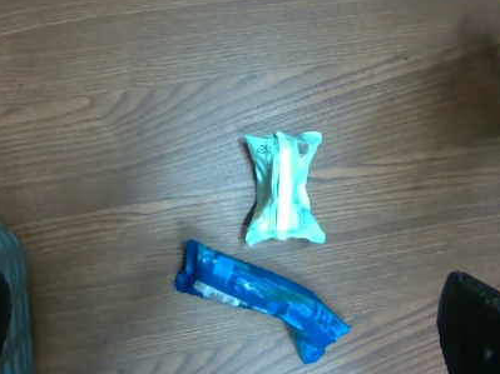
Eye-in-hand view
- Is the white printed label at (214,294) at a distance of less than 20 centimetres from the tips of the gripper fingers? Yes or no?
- no
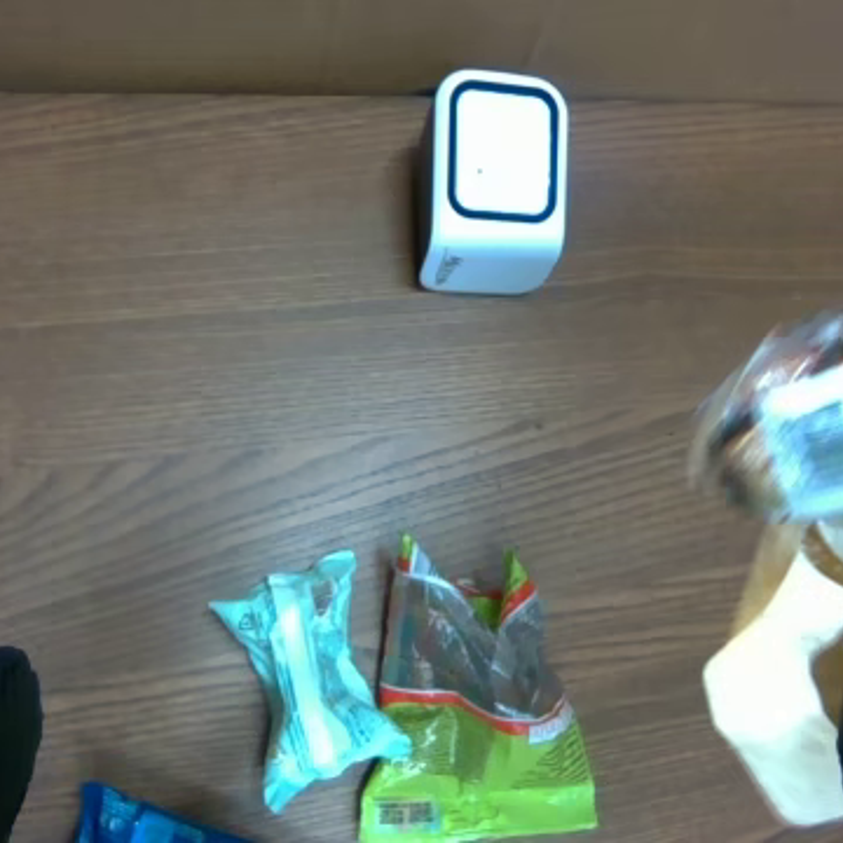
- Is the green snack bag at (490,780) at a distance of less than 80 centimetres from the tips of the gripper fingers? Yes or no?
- yes
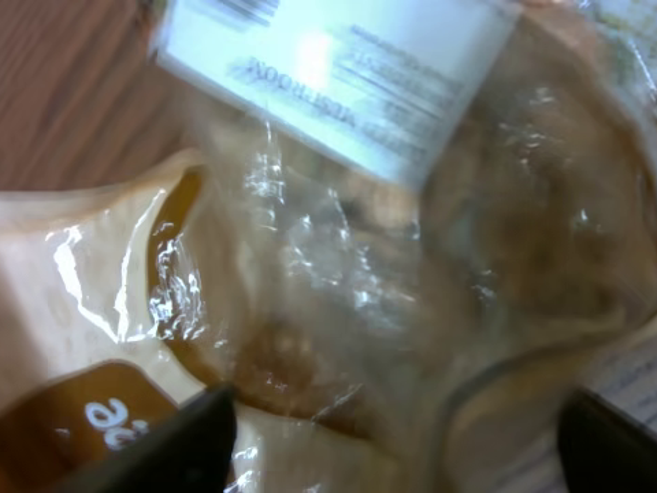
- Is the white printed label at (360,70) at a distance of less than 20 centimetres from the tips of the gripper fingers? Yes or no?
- yes
